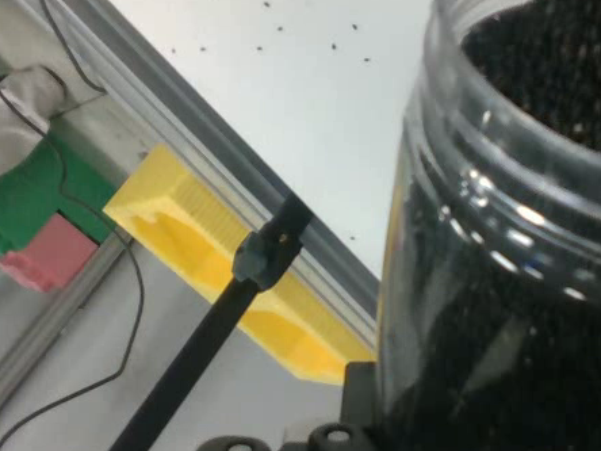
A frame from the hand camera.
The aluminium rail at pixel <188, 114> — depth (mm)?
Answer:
About 646 millimeters.
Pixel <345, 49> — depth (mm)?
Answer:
About 382 millimeters.
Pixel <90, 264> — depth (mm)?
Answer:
About 2165 millimeters.
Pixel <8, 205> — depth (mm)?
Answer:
About 2082 millimeters.
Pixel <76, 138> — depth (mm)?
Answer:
About 2160 millimeters.
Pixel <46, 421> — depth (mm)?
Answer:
About 1901 millimeters.
